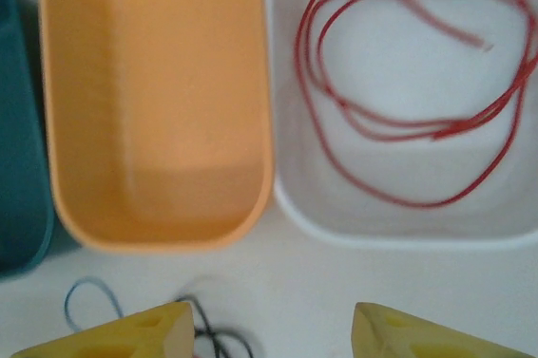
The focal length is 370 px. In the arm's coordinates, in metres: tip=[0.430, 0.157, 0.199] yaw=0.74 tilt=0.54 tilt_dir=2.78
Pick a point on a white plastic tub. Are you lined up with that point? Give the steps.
White plastic tub: pixel (378, 65)
Going straight down, the gripper lands at: (338, 237)
Error right in the picture ≈ 0.027 m
Error up in the picture ≈ 0.120 m
Picture right, in the arm's axes = (cos(yaw), sin(yaw)) = (cos(0.74), sin(0.74)) = (0.738, 0.674)
Picture up, in the arm's axes = (-sin(yaw), cos(yaw)) = (-0.674, 0.738)
Move = error right × picture right + error up × picture up = 0.027 × (0.738, 0.674) + 0.120 × (-0.674, 0.738) = (-0.061, 0.107) m
New position = tip + move = (0.430, 0.157) + (-0.061, 0.107) = (0.369, 0.264) m
Length of the move = √((-0.061)² + 0.107²) = 0.123 m
Lined up (within 0.02 m)? 0.123 ≥ 0.02, so no
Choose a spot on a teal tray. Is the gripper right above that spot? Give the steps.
Teal tray: pixel (9, 199)
Going straight down, the gripper lands at: (338, 237)
Error right in the picture ≈ -0.312 m
Error up in the picture ≈ 0.025 m
Picture right, in the arm's axes = (cos(yaw), sin(yaw)) = (cos(0.74), sin(0.74)) = (0.738, 0.674)
Picture up, in the arm's axes = (-sin(yaw), cos(yaw)) = (-0.674, 0.738)
Move = error right × picture right + error up × picture up = -0.312 × (0.738, 0.674) + 0.025 × (-0.674, 0.738) = (-0.247, -0.192) m
New position = tip + move = (0.430, 0.157) + (-0.247, -0.192) = (0.183, -0.035) m
Length of the move = √((-0.247)² + (-0.192)²) = 0.313 m
Lined up (within 0.02 m)? 0.313 ≥ 0.02, so no
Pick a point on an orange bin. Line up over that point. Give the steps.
Orange bin: pixel (154, 43)
Going straight down, the gripper lands at: (338, 237)
Error right in the picture ≈ -0.148 m
Error up in the picture ≈ 0.154 m
Picture right, in the arm's axes = (cos(yaw), sin(yaw)) = (cos(0.74), sin(0.74)) = (0.738, 0.674)
Picture up, in the arm's axes = (-sin(yaw), cos(yaw)) = (-0.674, 0.738)
Move = error right × picture right + error up × picture up = -0.148 × (0.738, 0.674) + 0.154 × (-0.674, 0.738) = (-0.213, 0.014) m
New position = tip + move = (0.430, 0.157) + (-0.213, 0.014) = (0.217, 0.171) m
Length of the move = √((-0.213)² + 0.014²) = 0.213 m
Lined up before the move (within 0.02 m)? 0.213 ≥ 0.02, so no
